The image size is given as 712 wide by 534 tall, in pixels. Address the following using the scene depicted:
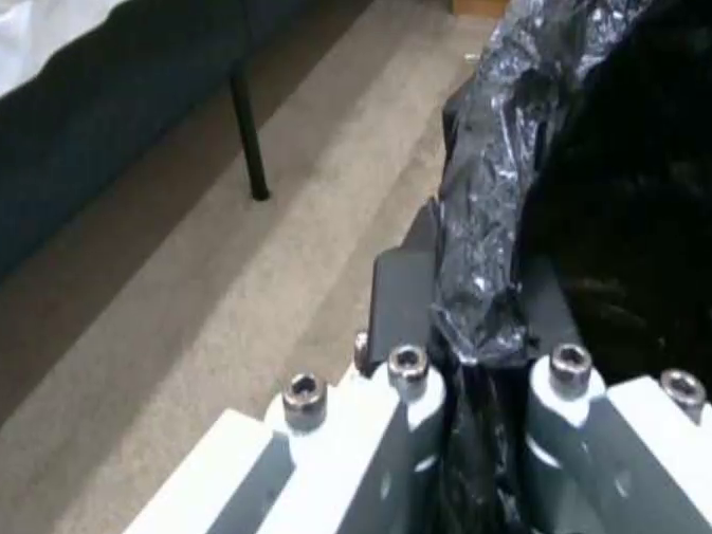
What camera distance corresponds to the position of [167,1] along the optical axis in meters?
0.58

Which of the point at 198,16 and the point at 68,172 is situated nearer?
the point at 68,172

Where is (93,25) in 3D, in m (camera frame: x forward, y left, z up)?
(0.478, 0.233, 0.162)

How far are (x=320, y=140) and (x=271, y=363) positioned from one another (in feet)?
1.35

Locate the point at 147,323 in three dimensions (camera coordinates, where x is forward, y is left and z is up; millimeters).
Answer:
(719, 274, -55)

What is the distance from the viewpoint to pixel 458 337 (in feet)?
0.30

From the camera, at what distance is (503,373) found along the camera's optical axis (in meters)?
0.09

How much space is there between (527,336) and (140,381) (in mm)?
644

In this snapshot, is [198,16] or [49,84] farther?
[198,16]

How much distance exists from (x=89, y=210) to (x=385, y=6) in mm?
824

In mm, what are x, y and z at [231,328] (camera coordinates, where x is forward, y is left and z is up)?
(700, 161, -59)

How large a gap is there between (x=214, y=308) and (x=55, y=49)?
1.093 ft

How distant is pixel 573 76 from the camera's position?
0.11 meters

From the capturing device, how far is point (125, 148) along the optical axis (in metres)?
0.58

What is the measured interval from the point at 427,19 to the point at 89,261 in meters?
0.88

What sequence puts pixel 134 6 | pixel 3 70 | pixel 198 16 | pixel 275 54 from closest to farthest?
1. pixel 3 70
2. pixel 134 6
3. pixel 198 16
4. pixel 275 54

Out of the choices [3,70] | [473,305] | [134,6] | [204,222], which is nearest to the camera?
[473,305]

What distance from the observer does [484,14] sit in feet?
4.16

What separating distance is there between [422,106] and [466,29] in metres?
0.32

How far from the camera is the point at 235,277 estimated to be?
76.0cm

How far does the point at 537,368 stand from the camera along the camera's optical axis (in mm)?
89

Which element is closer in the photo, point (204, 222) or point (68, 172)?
point (68, 172)

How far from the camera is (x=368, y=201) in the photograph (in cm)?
84.2
